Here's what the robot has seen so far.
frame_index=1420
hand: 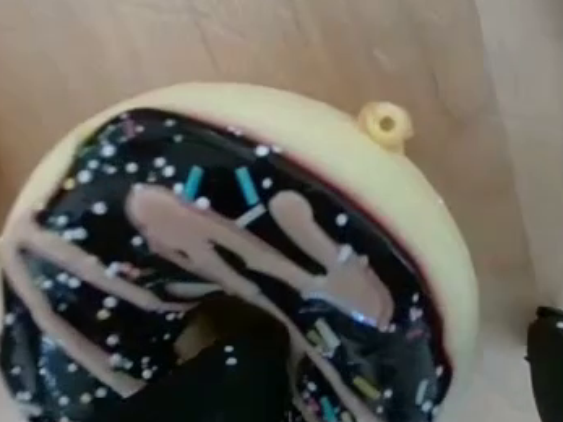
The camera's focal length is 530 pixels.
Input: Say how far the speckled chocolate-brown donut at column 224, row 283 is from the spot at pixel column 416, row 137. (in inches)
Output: Around 1.7 inches, point to point.
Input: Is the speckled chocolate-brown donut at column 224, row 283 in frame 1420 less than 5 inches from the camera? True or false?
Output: True.
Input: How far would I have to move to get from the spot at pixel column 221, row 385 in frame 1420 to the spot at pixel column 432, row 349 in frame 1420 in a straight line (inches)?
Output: Roughly 1.3 inches in a straight line.
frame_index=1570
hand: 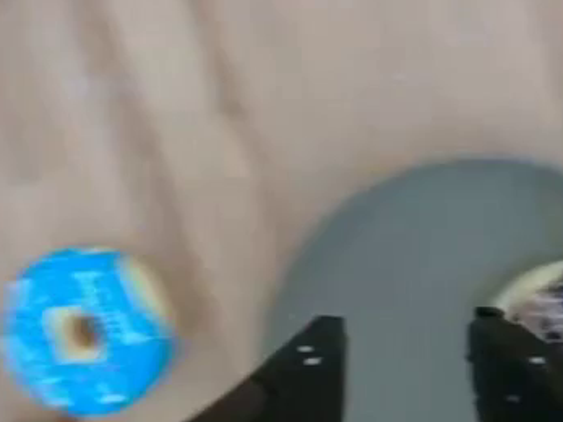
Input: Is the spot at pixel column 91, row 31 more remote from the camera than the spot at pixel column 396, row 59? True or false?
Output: True.
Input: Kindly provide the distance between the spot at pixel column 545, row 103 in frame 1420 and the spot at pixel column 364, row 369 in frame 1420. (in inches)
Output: It's about 2.2 inches.
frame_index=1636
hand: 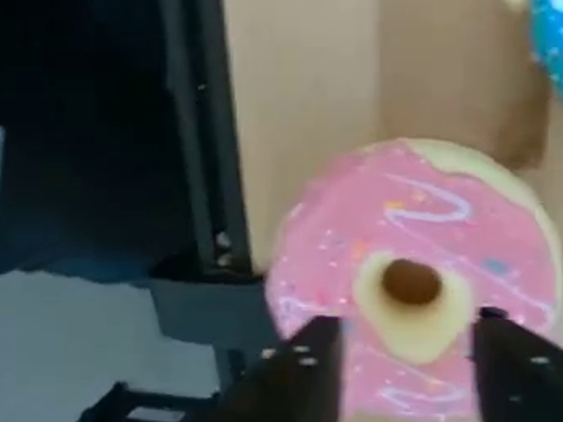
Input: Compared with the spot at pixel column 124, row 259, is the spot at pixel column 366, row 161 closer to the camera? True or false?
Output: True.
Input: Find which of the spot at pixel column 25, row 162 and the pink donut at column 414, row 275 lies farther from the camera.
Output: The spot at pixel column 25, row 162 lies farther out.
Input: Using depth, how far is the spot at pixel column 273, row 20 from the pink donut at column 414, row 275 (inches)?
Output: Close to 3.3 inches.
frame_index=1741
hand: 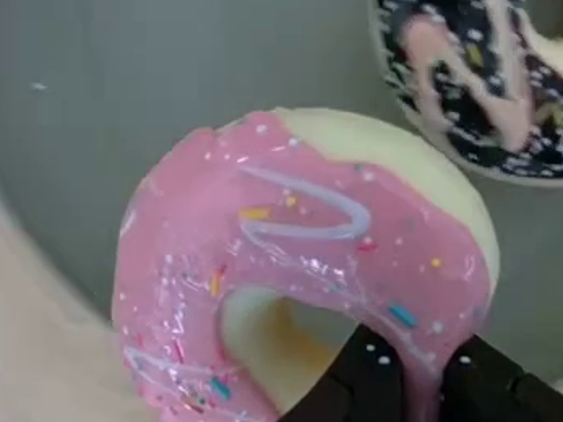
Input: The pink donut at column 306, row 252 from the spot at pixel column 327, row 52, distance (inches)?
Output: Straight line: 2.6 inches.
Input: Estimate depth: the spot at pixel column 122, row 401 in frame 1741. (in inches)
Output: 7.4 inches.
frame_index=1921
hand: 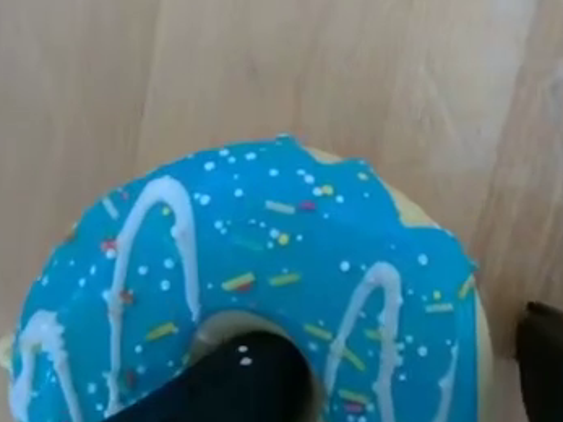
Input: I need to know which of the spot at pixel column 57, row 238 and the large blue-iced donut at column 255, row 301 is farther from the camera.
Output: It would be the spot at pixel column 57, row 238.
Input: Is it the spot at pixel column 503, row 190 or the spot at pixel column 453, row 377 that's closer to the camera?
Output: The spot at pixel column 453, row 377, I think.
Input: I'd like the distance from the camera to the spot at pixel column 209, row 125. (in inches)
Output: Estimated at 4.1 inches.
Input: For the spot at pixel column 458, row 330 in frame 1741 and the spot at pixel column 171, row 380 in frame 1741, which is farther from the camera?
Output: The farther one is the spot at pixel column 171, row 380 in frame 1741.
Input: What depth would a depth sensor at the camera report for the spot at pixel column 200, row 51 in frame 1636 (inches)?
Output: I'd estimate 6.5 inches.
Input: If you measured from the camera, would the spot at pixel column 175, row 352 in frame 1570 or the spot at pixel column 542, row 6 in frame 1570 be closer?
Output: Closer: the spot at pixel column 542, row 6 in frame 1570
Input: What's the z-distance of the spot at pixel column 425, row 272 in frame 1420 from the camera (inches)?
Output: I'd say 3.1 inches.
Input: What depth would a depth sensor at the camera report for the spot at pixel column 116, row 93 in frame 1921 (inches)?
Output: That's 4.1 inches.
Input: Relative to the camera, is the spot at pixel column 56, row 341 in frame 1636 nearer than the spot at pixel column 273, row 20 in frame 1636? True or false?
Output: False.
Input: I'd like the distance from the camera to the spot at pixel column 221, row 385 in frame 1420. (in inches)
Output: Close to 2.8 inches.
